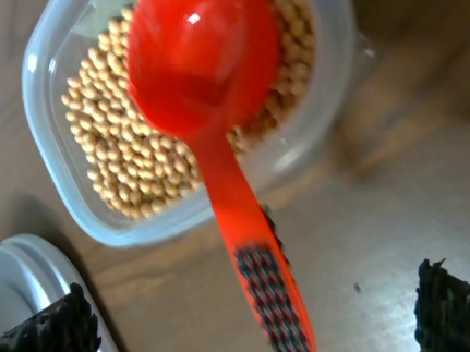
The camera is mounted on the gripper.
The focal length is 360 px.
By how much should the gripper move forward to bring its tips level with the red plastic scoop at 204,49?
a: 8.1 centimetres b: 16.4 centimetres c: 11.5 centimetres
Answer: a
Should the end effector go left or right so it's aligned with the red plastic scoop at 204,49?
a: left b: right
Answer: a
